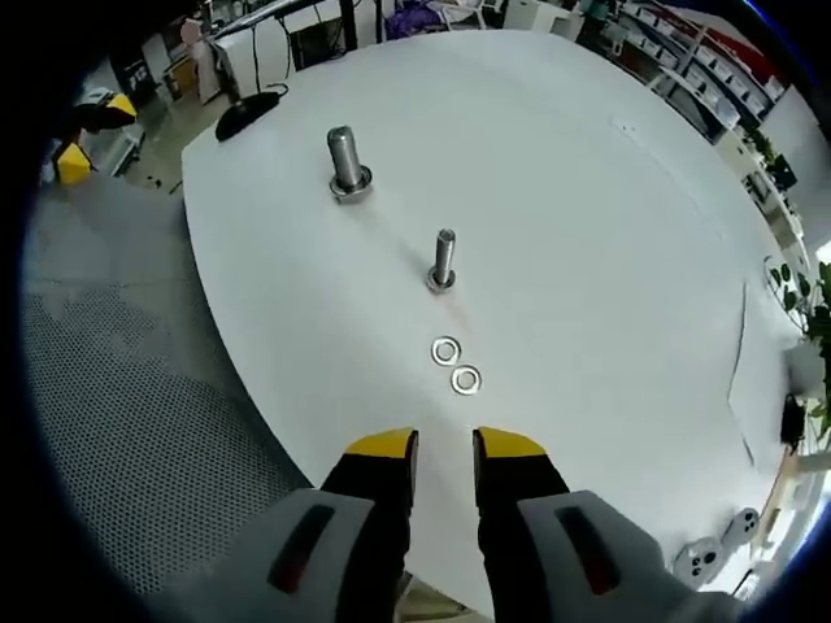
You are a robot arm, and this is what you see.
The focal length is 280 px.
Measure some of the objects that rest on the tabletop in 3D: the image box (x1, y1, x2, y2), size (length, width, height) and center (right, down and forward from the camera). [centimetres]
metal bolt: [427, 228, 456, 292]; [1.6, 1.3, 6.0]; [1.7, -2.8, 16.3] cm

